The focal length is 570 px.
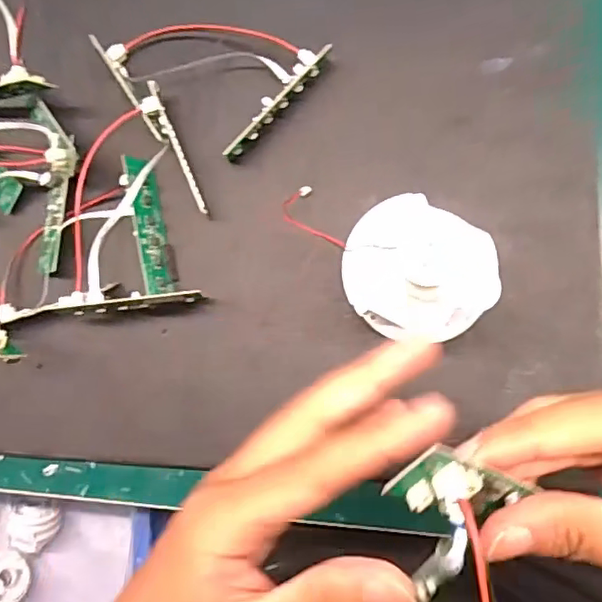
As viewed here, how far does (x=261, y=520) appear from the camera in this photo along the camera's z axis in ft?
0.612

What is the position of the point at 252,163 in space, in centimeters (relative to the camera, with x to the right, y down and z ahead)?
(-2.8, -7.9, 33.2)

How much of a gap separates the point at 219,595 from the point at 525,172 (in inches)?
9.87

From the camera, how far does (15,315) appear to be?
1.099 ft

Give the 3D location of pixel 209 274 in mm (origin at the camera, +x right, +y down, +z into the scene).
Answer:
(-53, -15, 332)

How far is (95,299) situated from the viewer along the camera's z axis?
1.033 ft

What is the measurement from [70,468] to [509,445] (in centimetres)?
27.5

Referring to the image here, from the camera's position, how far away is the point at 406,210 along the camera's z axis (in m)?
0.278

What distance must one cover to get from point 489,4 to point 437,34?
0.105 ft

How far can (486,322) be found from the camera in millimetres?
303

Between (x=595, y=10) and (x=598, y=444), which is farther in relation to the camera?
(x=595, y=10)

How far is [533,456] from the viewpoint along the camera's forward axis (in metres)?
0.172

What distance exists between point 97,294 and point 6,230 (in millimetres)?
86

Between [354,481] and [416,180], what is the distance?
18.9cm

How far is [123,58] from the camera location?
0.344 meters

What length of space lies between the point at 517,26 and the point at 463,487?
0.858 feet

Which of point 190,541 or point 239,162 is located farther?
point 239,162

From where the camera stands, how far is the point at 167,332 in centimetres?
33.4

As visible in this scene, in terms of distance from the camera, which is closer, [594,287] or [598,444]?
[598,444]

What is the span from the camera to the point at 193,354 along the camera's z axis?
33.0 centimetres

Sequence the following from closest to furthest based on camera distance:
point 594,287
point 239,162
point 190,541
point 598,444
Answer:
point 598,444 → point 190,541 → point 594,287 → point 239,162

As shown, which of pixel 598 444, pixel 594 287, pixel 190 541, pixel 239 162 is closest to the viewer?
pixel 598 444

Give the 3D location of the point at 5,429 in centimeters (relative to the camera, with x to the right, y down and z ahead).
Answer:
(-17.9, 7.7, 34.7)
